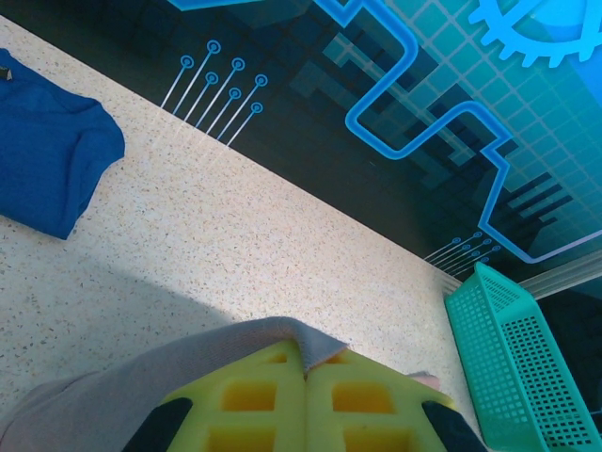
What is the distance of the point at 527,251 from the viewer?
0.796 metres

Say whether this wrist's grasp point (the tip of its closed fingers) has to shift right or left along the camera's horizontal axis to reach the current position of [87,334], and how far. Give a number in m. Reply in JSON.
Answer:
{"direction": "left", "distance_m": 0.189}

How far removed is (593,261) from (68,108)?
0.999 meters

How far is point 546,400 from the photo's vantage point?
0.732m

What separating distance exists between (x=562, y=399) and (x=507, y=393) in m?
0.229

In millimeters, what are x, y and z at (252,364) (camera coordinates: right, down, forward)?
(-10, 29, 76)

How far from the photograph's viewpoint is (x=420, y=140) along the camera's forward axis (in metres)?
0.577

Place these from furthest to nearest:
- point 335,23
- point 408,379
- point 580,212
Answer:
point 580,212 > point 335,23 > point 408,379

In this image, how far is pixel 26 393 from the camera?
0.899 ft

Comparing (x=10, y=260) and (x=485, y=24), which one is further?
(x=485, y=24)

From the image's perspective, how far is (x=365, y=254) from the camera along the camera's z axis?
67.5 centimetres

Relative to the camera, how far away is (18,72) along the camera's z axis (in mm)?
375

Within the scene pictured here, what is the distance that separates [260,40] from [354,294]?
0.394m

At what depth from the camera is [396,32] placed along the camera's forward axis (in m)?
0.455

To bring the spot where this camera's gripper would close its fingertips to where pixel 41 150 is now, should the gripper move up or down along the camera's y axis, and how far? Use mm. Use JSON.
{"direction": "up", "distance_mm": 106}

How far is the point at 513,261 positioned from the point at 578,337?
20.2 centimetres

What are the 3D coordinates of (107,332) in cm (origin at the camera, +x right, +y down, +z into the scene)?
(-17.6, 9.8, 33.1)

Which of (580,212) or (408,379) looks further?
(580,212)

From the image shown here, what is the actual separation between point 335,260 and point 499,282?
409mm

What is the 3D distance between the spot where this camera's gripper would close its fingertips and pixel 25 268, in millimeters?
328

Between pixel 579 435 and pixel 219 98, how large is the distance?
86.7 centimetres

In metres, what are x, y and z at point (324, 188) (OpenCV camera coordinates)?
(0.041, -0.065, 0.653)

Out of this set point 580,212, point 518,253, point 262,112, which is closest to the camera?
point 262,112

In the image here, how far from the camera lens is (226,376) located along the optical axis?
0.233ft

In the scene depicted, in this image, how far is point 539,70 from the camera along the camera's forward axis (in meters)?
0.491

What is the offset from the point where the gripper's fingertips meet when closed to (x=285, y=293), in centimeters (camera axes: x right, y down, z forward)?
(-2.2, 5.8, 40.4)

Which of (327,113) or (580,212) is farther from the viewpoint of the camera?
(580,212)
